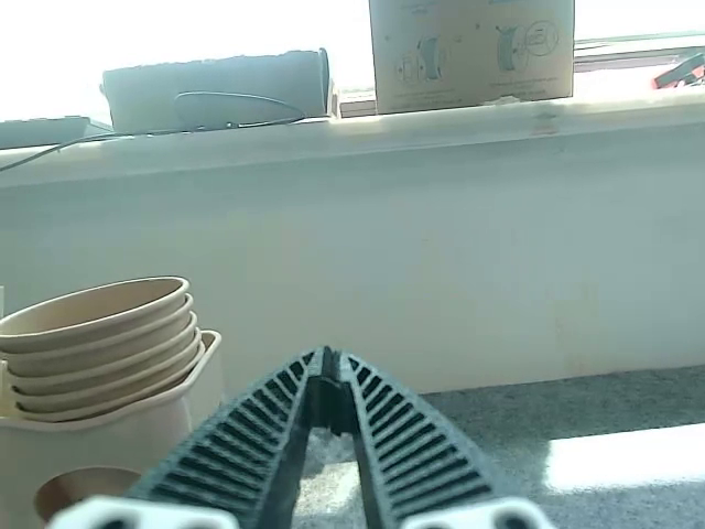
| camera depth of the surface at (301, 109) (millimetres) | 413 |
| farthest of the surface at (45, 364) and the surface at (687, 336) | surface at (687, 336) |
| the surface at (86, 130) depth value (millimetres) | 437 |
